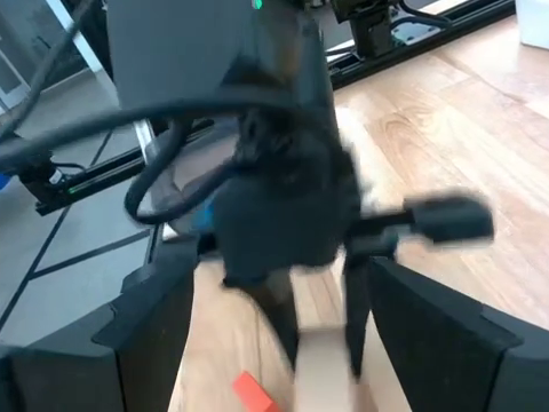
How far away from the viewer does the surface at (517, 244) sit? (Unit: centimetres) Digits only.
Answer:
27.9
Let me know the depth of the surface at (29, 258). (Unit: centimetres) Digits only.
Answer:
238.9
Give the depth of the surface at (492, 197) relative to the camera. (Unit: centimetres) Digits only.
Answer:
31.8
Need the farther of the surface at (103, 386) and the surface at (516, 113) from the camera.
Answer:
surface at (516, 113)
Judging from the image, how far is the surface at (492, 197) from the surface at (199, 151)? (Unit: centimetres) Digits only.
Answer:
35.2
Is it the case that the surface at (82, 266) is closer to the camera than the surface at (199, 151)?
Answer:
nope
